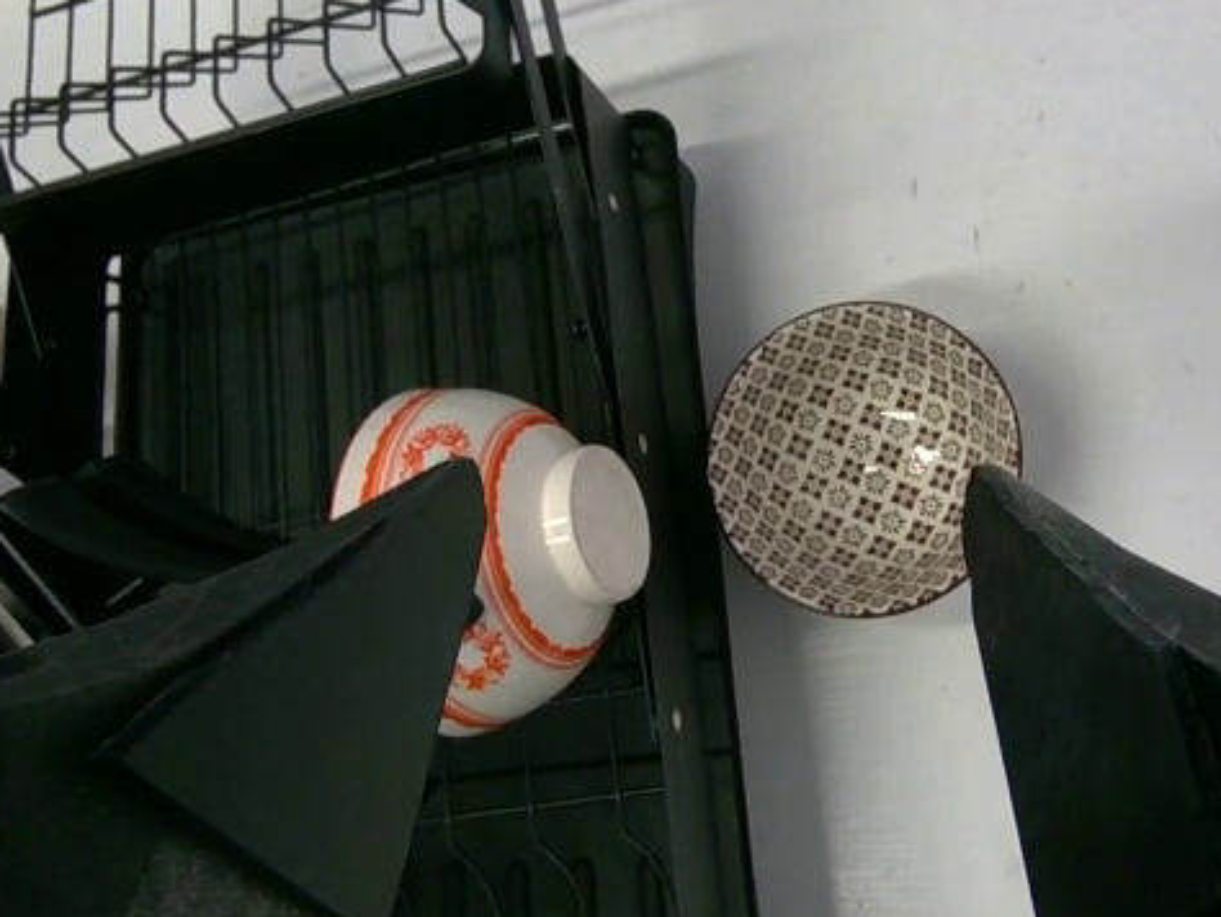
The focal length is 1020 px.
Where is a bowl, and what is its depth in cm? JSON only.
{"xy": [861, 418], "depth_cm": 42.0}
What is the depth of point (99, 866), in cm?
6.5
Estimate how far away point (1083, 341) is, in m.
0.417
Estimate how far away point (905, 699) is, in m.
0.405
